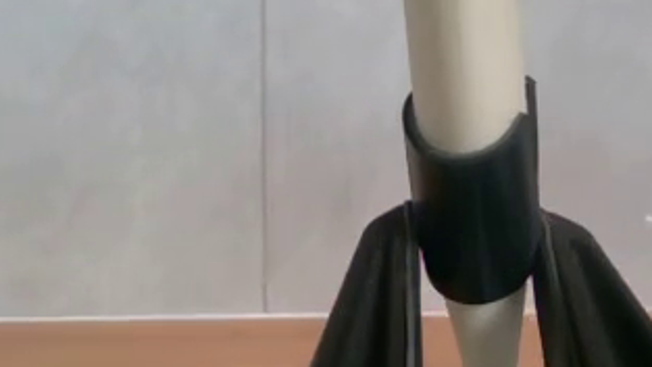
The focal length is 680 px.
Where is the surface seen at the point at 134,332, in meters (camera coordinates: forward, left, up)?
(0.706, 0.191, -0.152)

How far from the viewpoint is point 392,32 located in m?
0.647

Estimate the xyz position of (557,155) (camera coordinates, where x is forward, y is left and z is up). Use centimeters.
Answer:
(71.5, -24.9, 3.1)

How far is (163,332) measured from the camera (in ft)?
2.326

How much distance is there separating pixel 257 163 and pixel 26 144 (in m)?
0.207

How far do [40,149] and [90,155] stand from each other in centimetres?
4.2

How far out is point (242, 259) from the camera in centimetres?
75.2

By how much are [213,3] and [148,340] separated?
1.075ft

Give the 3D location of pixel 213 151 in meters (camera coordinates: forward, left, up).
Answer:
(0.688, 0.106, 0.029)

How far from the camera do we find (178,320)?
0.737 m

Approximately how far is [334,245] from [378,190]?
0.264 feet

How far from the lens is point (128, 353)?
0.673 metres

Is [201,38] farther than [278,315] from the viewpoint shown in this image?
No

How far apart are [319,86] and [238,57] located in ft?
0.254

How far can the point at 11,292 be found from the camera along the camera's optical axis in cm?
74.6

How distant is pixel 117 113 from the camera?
2.185ft

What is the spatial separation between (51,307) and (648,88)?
669mm

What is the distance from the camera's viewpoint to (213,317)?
2.496 feet

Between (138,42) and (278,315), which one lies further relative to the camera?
(278,315)

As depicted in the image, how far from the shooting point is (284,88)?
66.4 centimetres
